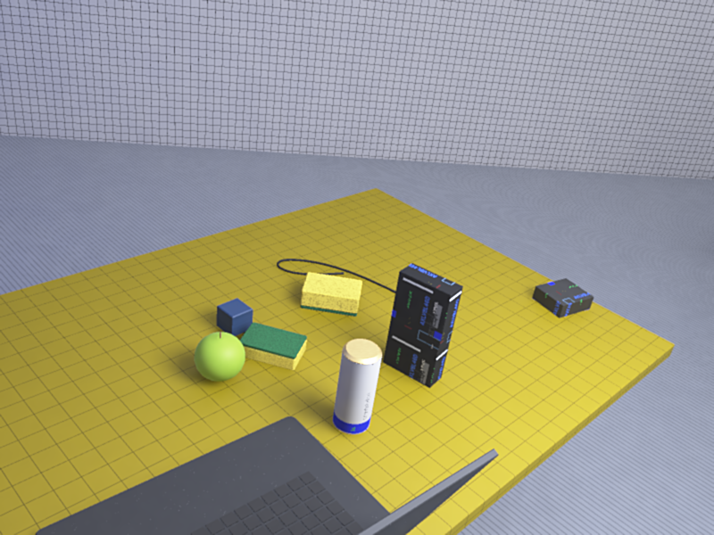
How far is the point at (402, 373) away from the can at (356, 386)? Answer in a sentence.
The vector from the point at (402, 373) to the can at (356, 386) has a length of 19.5 centimeters.
how far between the box at (562, 298) and the sponge at (331, 294)
Answer in a sentence.
distance from the box at (562, 298) to the sponge at (331, 294) is roughly 44.9 centimeters
How far is the box at (562, 298) from where the picture was taken? Use a full sentence.
The distance from the camera to the box at (562, 298) comes out to 132.2 centimeters.
Guess how far the can at (356, 386) is from the lens. Answer in a sentence.
The camera sees the can at (356, 386) at a depth of 92.9 centimeters.
Which has the lower depth value, the point at (311, 514) or the sponge at (331, 294)? Answer in a sentence.
Out of the point at (311, 514) and the sponge at (331, 294), closest to the camera is the point at (311, 514).
